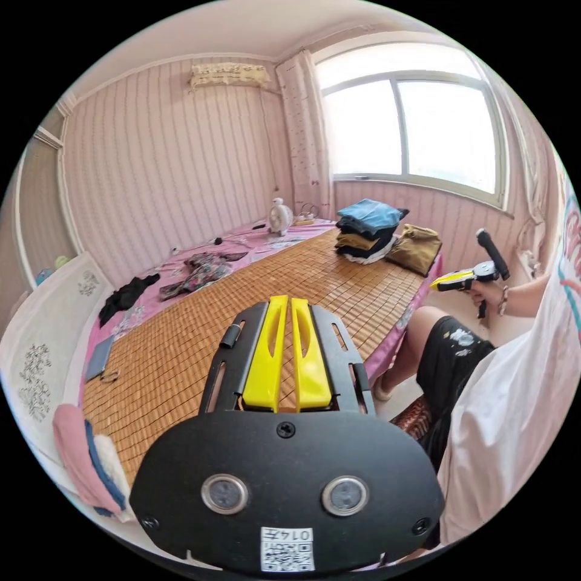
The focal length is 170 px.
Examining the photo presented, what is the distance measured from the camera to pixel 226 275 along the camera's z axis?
0.982 meters

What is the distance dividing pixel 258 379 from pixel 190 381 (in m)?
0.532

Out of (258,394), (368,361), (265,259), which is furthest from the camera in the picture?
(265,259)

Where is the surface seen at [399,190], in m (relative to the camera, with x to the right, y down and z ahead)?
(1.063, -1.057, 1.322)

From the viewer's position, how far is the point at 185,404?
374 millimetres

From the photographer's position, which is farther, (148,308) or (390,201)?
(390,201)

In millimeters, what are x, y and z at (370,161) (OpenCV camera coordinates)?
(879, -1539, 1473)

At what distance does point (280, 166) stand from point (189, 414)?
8.765ft

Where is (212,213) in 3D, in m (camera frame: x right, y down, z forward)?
(-0.966, -0.972, 1.764)

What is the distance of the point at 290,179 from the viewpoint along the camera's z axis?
2141 millimetres

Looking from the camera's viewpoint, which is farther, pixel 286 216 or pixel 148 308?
pixel 286 216

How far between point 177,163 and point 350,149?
2016 mm

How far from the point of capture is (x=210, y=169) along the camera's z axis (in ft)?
4.935

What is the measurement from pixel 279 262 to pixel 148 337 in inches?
32.17

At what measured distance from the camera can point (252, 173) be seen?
1.808 metres

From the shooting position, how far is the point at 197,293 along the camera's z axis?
86.7cm

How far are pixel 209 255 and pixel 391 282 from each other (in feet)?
3.953

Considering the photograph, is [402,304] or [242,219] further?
[242,219]

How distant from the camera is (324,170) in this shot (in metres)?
1.659

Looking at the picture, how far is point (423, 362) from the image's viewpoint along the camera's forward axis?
1.186ft

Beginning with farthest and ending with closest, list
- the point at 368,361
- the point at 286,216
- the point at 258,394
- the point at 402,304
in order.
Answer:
the point at 286,216 > the point at 402,304 > the point at 368,361 > the point at 258,394

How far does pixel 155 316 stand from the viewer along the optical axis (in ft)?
2.467

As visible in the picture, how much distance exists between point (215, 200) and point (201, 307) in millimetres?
1590
